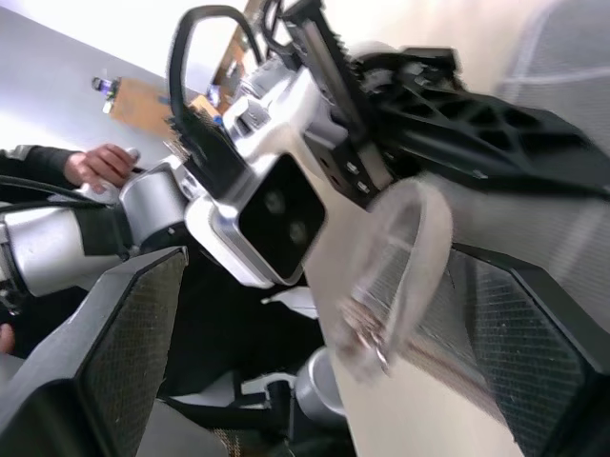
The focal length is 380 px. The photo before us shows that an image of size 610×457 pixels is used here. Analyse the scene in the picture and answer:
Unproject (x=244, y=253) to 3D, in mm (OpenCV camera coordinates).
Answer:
(-22, 10, 149)

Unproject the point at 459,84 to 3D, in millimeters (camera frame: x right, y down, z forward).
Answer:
(62, -56, 145)

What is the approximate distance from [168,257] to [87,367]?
0.129ft

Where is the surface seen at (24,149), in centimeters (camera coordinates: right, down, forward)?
(-64.5, -18.4, 86.9)

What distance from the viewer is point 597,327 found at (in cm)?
6.1

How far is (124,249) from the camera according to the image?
288 millimetres

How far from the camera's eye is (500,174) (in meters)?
0.095

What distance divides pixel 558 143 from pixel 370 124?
6.4 centimetres

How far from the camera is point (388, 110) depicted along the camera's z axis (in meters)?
0.138

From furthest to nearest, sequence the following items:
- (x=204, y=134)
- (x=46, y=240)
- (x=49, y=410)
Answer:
(x=46, y=240) → (x=204, y=134) → (x=49, y=410)

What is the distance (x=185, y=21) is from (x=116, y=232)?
202 mm

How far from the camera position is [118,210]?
0.961 ft

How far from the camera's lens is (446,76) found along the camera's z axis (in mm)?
145

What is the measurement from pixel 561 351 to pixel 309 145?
126 millimetres

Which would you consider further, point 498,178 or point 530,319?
point 498,178

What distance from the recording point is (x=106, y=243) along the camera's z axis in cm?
28.4

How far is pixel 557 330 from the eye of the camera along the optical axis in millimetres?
62

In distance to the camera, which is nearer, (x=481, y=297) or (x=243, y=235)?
(x=481, y=297)

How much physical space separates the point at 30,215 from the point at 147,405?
10.02 inches

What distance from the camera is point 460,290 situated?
9.2cm

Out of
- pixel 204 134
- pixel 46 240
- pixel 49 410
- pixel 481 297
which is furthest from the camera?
pixel 46 240
